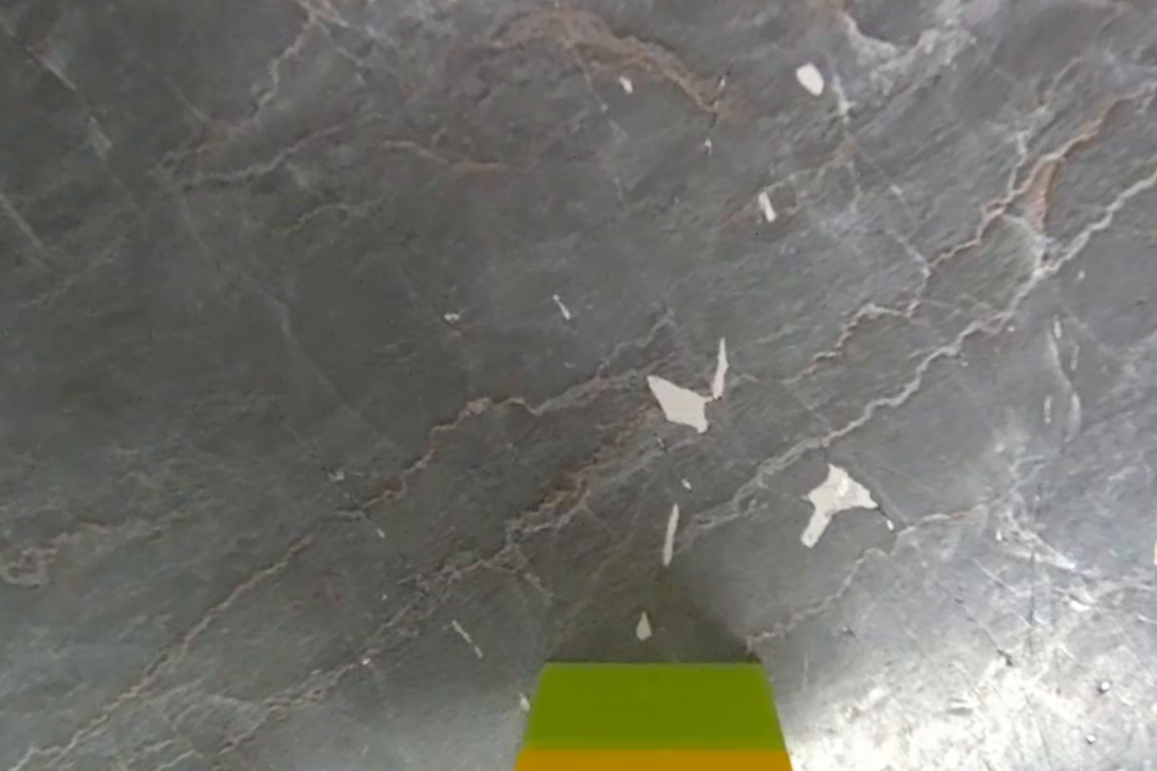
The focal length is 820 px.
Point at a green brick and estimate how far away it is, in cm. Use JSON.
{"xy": [604, 705], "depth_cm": 10.0}
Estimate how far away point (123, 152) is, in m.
0.100
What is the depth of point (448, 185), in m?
0.101
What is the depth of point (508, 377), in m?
0.104
